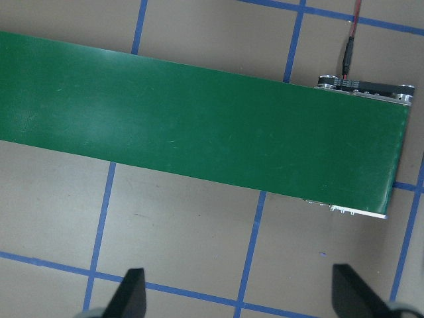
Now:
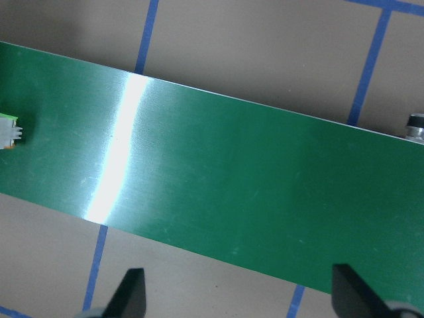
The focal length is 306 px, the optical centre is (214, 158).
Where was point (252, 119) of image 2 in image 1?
[217, 81]
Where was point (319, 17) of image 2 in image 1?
[257, 18]
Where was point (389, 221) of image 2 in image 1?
[309, 141]
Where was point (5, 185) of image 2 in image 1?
[39, 140]
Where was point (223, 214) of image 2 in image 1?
[202, 147]
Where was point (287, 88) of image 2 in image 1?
[239, 66]
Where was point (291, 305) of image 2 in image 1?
[254, 222]
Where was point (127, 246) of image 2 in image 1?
[129, 191]
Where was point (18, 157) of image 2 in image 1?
[49, 119]
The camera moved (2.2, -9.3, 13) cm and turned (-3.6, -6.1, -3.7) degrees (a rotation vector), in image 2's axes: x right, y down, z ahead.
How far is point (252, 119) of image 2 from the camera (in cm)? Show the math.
Same point in image 1: (217, 81)
Lens distortion: small
Without the rotation = (217, 81) rotated by (3.6, 6.1, 3.7) degrees = (256, 61)
Parallax in y = 61 - 119 = -58 px
Pixels from centre = 61 - 158 = -97 px
Depth = (focal length * move down - pixels from centre * move ahead) / parallax = (306 * (-9.3) - (-97) * 13) / (-58) = (-2845.8 - (-1261)) / (-58) = -1584.8 / (-58) = 27.3 cm
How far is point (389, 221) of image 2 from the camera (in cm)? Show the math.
Same point in image 1: (309, 141)
Lens distortion: small
Without the rotation = (309, 141) rotated by (3.6, 6.1, 3.7) degrees = (348, 128)
Parallax in y = 128 - 221 = -93 px
Pixels from centre = 128 - 158 = -30 px
Depth = (focal length * move down - pixels from centre * move ahead) / parallax = (306 * (-9.3) - (-30) * 13) / (-93) = (-2845.8 - (-390)) / (-93) = -2455.8 / (-93) = 26.4 cm
